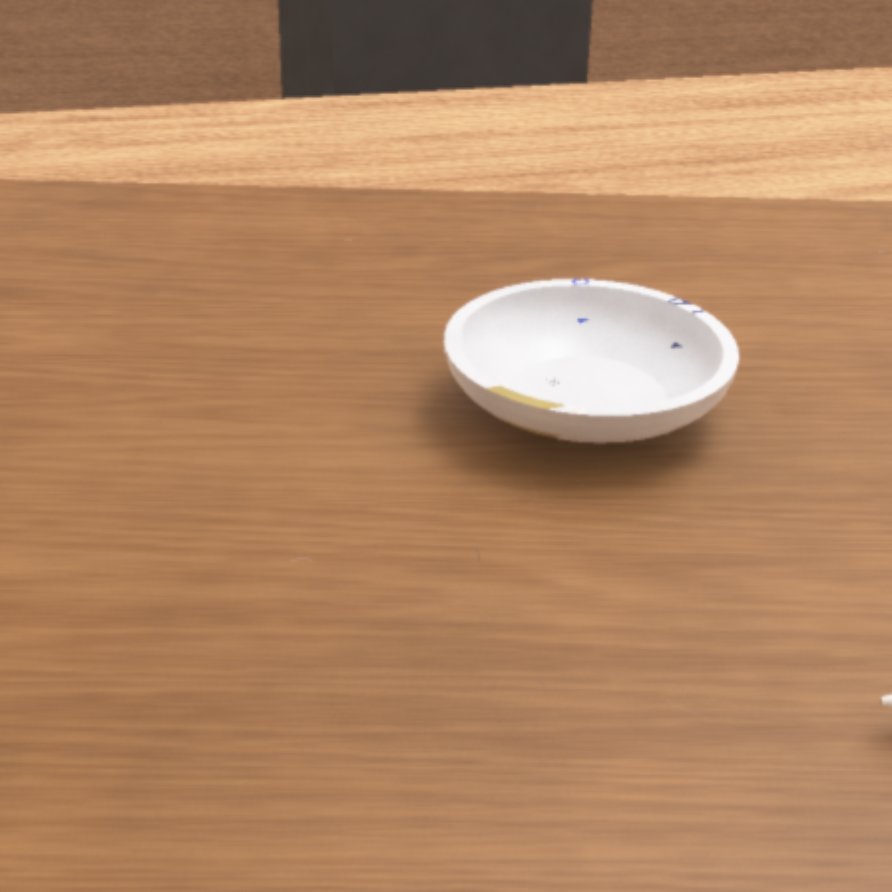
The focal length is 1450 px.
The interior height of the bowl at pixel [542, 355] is 0.6 inches.
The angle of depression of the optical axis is 31°.
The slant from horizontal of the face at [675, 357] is 37°.
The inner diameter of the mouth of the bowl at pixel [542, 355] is 2.9 inches.
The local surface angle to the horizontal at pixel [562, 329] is 38°.
